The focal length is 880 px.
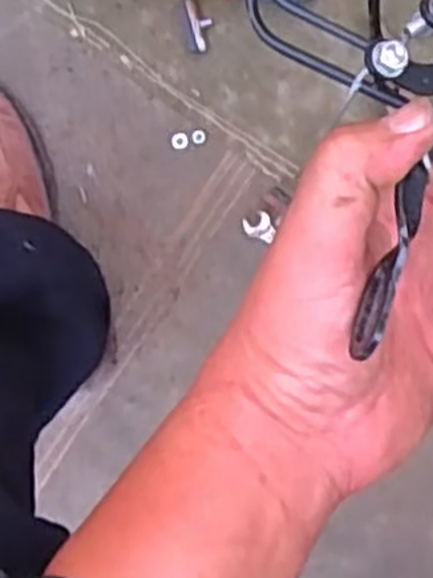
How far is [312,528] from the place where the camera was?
29.4 centimetres

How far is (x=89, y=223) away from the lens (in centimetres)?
71.3

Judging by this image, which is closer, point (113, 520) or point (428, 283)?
point (113, 520)

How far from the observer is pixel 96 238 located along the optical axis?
714 mm

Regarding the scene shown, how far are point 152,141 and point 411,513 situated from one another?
34.8 centimetres

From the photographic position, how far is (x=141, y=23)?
0.678 meters

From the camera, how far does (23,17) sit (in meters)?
0.697

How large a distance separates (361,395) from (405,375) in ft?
0.095

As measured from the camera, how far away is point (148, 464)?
0.284m

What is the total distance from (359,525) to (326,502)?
0.422 metres

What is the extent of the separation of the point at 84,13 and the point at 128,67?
0.181 feet

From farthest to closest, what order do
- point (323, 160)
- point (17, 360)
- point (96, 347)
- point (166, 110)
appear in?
point (166, 110) → point (96, 347) → point (17, 360) → point (323, 160)

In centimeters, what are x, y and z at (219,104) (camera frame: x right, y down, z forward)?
(0.2, -14.3, 67.5)

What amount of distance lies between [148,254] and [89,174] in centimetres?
7.9

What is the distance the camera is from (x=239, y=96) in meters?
0.673

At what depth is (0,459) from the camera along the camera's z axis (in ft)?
1.340

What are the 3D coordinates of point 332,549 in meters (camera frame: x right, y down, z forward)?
(0.089, 0.196, 0.699)

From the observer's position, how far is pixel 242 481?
0.279 metres

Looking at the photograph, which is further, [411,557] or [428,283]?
[411,557]

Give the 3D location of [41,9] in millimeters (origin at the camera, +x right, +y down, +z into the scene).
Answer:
(-140, -222, 693)

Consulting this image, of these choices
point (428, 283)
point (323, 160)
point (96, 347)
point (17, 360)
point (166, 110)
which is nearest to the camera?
point (323, 160)

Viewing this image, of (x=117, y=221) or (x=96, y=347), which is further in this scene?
(x=117, y=221)

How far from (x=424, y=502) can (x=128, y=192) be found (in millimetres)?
330
